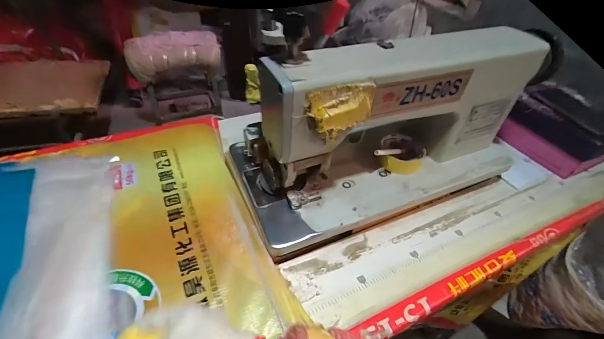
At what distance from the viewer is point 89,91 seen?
59.62 inches

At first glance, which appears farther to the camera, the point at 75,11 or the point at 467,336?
the point at 75,11

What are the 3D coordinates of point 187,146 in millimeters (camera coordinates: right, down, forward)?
(-218, -43, 554)

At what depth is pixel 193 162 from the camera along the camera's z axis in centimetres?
52.0

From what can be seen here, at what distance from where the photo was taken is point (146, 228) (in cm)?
41.4

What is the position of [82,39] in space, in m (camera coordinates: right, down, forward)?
(-1.261, -0.749, 1.670)

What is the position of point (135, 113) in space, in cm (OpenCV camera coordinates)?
(-112.6, -38.1, 196.5)

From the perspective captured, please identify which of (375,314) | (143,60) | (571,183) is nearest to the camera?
(375,314)

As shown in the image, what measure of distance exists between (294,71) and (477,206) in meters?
0.45

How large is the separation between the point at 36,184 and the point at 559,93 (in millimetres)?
1140

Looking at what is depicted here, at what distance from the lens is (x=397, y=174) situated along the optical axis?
0.50 m

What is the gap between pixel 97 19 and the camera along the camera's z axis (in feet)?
5.39

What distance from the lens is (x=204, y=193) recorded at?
469mm

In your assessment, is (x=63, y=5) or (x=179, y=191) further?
(x=63, y=5)

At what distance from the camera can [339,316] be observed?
14.93 inches

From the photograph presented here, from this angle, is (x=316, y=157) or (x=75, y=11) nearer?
(x=316, y=157)

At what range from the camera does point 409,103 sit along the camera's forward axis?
0.40m

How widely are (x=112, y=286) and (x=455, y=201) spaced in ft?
1.84

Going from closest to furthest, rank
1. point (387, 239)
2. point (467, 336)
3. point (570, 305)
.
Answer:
point (387, 239) < point (570, 305) < point (467, 336)

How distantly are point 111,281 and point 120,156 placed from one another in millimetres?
242

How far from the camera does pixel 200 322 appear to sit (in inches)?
9.12

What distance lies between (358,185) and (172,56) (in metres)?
1.30

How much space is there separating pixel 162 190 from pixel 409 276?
0.40 m
